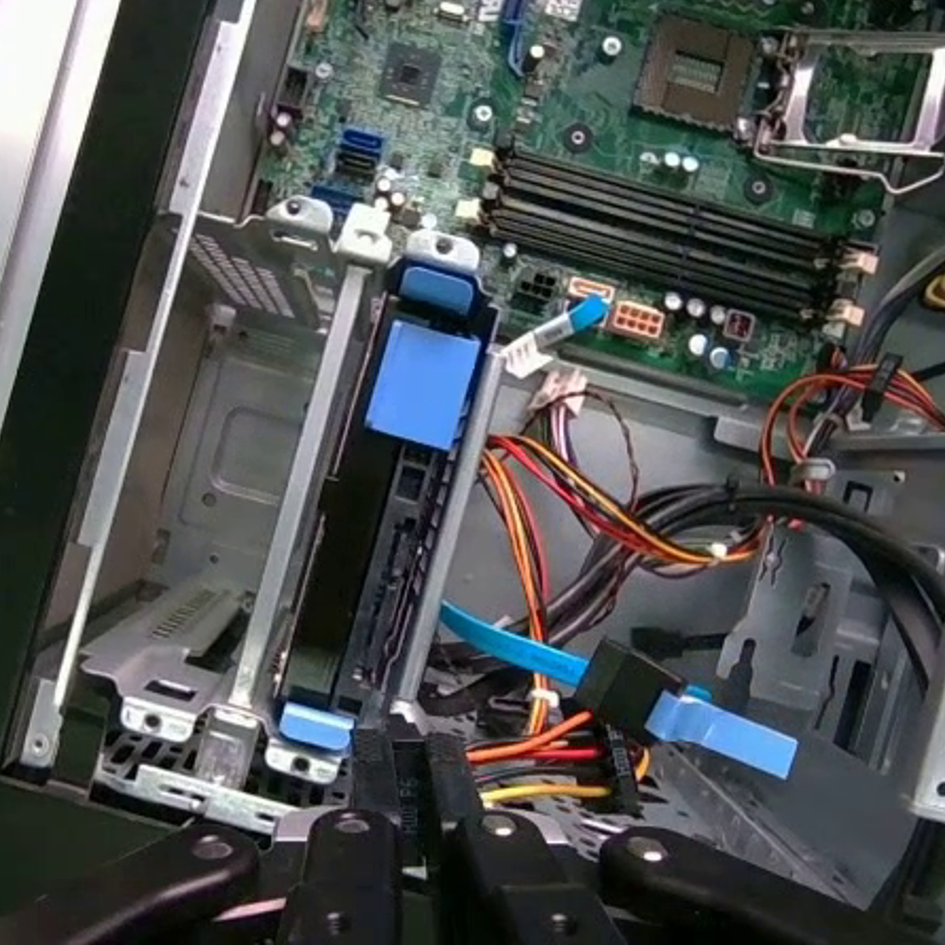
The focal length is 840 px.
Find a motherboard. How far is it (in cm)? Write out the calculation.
Position in the image: (551, 96)
Edge pixels: (296, 34), (886, 173)
Size in the image = √((886 − 296)² + (173 − 34)²) = 606 px
Physical size ≈ 23.6 cm
Distance = focal length × physical size / size in the image = 840 × 23.6 / 606 = 32.7 cm
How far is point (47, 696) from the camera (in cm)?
18.5
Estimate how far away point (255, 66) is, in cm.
30.2
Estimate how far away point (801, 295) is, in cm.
32.5
